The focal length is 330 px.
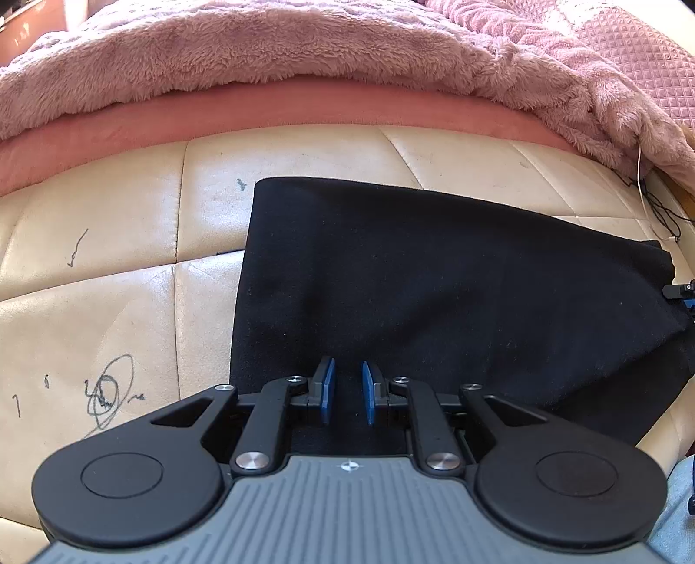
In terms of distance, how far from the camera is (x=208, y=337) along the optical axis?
0.17 meters

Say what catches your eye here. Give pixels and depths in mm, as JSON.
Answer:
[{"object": "cream cushion", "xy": [108, 282], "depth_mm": 176}, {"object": "black pants", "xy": [434, 294], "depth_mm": 184}]

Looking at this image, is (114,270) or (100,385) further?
(114,270)

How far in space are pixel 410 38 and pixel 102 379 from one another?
1.507 feet

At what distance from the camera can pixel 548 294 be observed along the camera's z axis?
191mm

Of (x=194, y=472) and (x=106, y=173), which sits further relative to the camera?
(x=106, y=173)

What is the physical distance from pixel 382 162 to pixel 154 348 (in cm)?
23.7

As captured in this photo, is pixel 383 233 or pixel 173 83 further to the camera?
pixel 173 83

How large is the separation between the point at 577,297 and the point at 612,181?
0.39 meters

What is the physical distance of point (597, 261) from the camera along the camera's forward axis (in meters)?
0.21

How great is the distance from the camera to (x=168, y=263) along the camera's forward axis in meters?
0.19

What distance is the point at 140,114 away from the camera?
259 mm

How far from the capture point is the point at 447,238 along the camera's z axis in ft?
0.65

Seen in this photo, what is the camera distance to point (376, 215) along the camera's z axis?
7.77 inches

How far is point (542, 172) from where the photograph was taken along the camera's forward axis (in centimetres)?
32.9

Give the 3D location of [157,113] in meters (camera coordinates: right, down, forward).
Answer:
(-0.202, -0.187, 0.264)

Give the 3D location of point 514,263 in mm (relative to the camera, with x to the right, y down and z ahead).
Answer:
(114, -17, 197)

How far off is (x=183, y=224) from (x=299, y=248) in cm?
9.7
